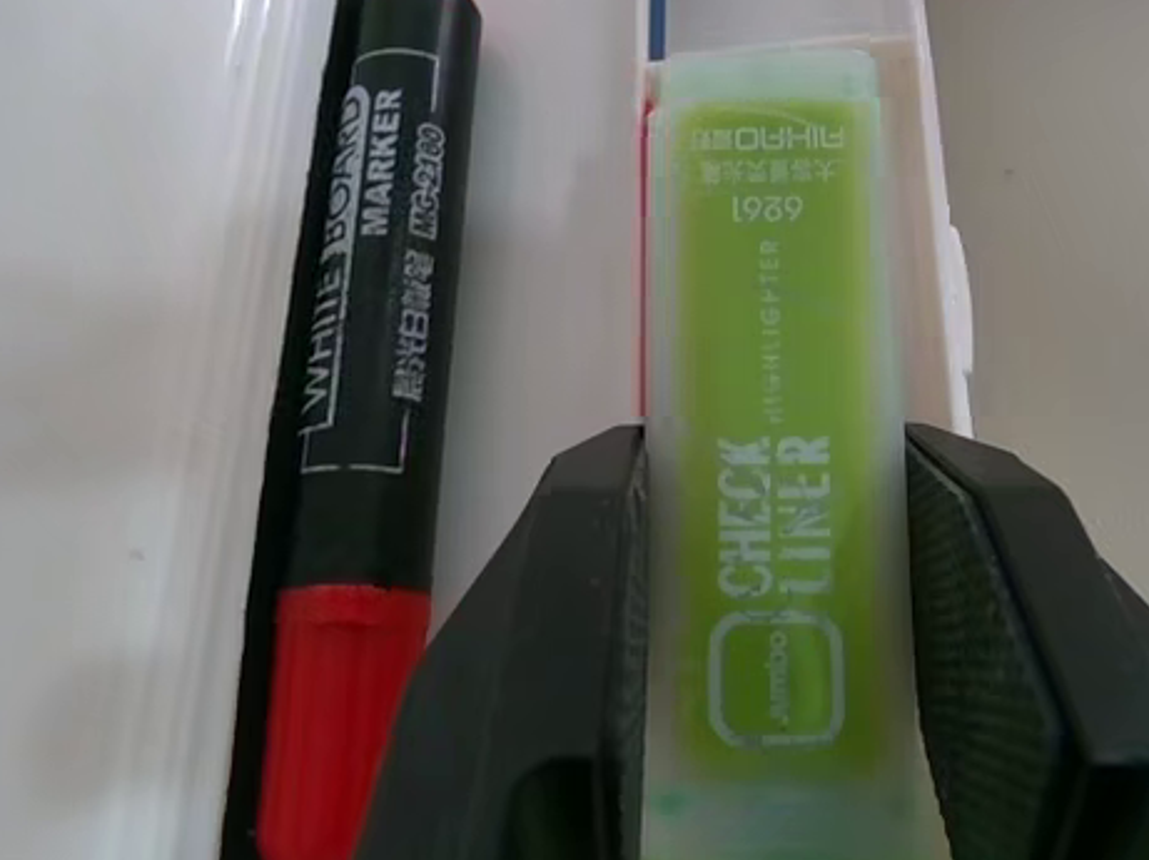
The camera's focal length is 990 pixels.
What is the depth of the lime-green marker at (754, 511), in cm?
8.8
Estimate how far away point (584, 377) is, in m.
0.12
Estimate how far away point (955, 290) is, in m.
0.11
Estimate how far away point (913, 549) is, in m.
0.09
